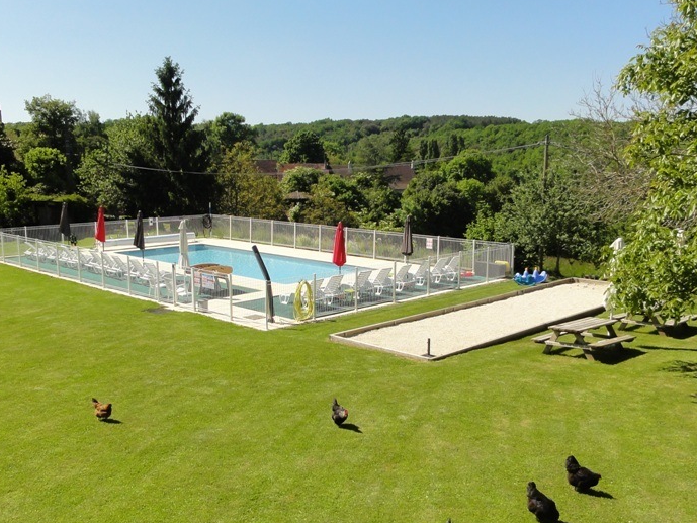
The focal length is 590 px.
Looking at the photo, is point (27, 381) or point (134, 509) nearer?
point (134, 509)

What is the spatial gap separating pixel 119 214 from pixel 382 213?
803 inches

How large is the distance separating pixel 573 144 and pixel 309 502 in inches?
1029

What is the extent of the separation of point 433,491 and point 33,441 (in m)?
5.11

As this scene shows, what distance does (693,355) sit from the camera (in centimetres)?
1128

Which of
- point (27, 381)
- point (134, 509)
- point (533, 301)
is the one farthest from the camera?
point (533, 301)

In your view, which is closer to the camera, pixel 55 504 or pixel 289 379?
pixel 55 504

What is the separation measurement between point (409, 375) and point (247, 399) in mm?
2899

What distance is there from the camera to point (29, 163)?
135 feet

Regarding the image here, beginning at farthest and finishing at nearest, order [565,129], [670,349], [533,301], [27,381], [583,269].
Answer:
[565,129], [583,269], [533,301], [670,349], [27,381]

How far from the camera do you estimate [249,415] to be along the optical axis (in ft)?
27.6

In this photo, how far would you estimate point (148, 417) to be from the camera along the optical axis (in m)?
8.31

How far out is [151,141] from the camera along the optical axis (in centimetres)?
4061

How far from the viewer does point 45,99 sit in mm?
52816

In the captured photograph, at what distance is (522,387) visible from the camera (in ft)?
31.0

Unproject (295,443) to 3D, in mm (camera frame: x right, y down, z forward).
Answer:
(-675, 2325, 7399)

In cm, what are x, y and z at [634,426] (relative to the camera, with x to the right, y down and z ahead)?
(377, 218, 784)

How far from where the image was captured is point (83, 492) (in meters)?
6.13

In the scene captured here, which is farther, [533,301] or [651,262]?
[533,301]

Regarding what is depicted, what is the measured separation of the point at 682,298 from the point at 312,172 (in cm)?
4903

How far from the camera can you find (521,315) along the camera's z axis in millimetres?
15531

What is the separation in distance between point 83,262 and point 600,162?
72.1ft

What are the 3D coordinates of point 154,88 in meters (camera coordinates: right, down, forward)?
(-13.38, -11.84, 40.63)
